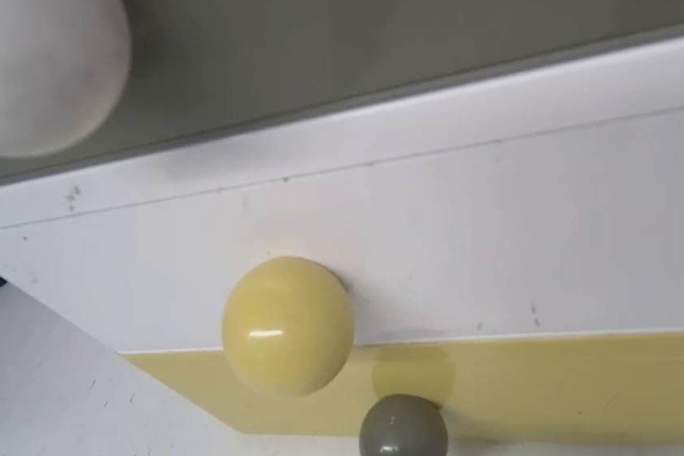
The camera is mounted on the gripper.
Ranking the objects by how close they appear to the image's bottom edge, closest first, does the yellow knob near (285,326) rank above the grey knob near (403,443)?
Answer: no
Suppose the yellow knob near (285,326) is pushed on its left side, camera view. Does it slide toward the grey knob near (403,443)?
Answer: yes
